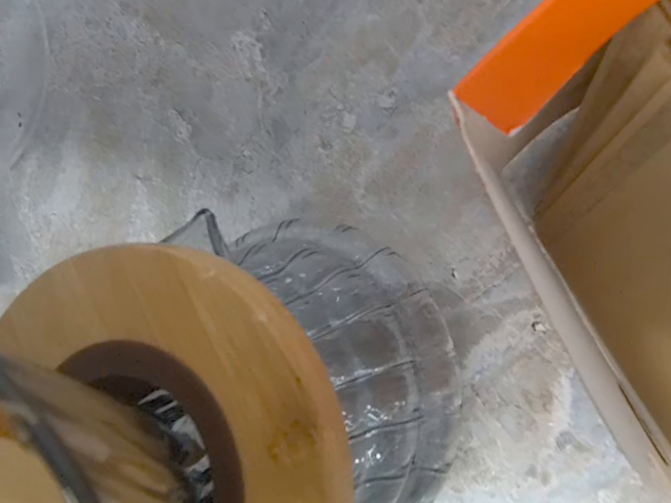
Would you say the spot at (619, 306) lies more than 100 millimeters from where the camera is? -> yes
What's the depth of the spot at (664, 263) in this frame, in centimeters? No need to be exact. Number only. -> 17
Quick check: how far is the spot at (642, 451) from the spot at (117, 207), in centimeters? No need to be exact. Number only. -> 22
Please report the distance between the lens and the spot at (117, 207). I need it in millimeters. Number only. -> 303
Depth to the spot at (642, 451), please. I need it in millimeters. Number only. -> 208
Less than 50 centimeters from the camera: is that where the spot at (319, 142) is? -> yes
